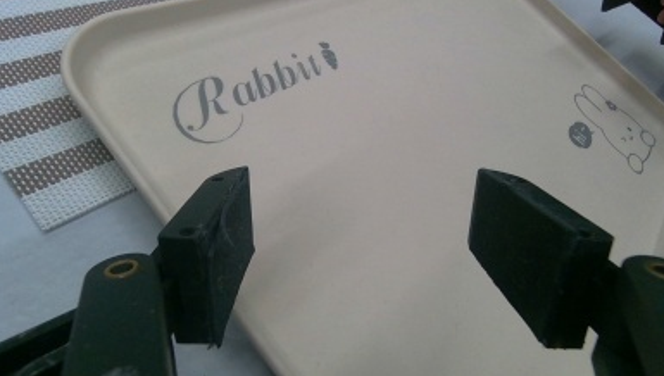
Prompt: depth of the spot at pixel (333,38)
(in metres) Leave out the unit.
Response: 0.218

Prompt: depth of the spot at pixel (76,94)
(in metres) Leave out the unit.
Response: 0.129

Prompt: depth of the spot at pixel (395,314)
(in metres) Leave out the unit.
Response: 0.147

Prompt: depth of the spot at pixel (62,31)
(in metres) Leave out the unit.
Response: 0.157

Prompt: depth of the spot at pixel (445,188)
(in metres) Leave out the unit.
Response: 0.192

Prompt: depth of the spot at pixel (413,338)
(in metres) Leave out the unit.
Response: 0.145

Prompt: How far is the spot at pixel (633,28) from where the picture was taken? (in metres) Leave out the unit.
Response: 0.422

